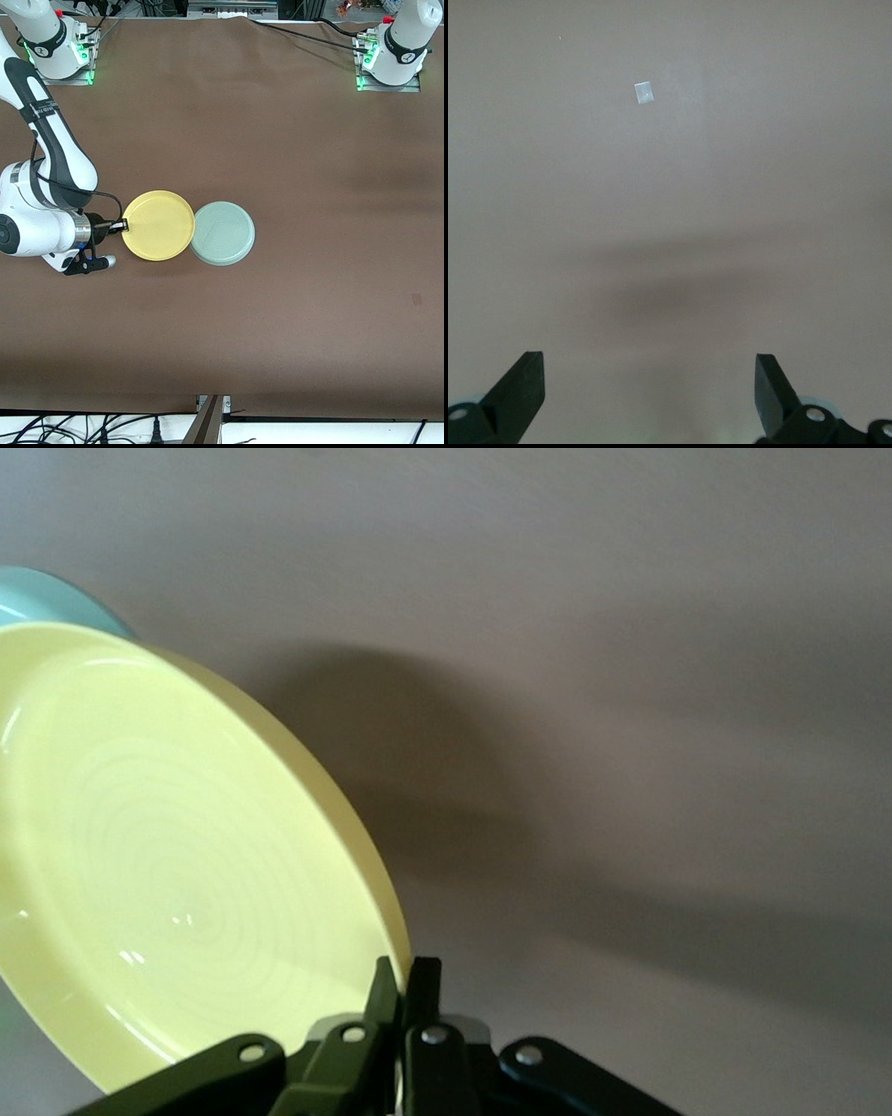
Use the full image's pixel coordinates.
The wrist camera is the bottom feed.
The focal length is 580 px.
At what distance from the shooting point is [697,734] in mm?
175

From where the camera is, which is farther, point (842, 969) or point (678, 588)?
point (842, 969)

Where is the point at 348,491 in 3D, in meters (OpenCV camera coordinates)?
(-0.032, -0.096, 0.190)

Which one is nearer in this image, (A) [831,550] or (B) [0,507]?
(A) [831,550]

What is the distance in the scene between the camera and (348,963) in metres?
0.171

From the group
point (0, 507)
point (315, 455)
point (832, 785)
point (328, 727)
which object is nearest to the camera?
point (832, 785)

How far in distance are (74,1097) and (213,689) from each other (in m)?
0.450

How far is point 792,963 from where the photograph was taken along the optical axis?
0.190m

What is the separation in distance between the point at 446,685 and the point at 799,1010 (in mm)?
165

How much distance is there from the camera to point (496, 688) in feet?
0.640

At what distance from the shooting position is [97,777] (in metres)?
0.184

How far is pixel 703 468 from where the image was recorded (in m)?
0.150

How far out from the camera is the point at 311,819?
154 mm

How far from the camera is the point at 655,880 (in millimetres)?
198

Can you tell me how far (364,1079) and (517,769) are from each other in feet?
0.401

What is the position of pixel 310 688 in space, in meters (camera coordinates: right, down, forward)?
(-0.052, -0.036, 0.225)

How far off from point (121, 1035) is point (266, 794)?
0.140 meters
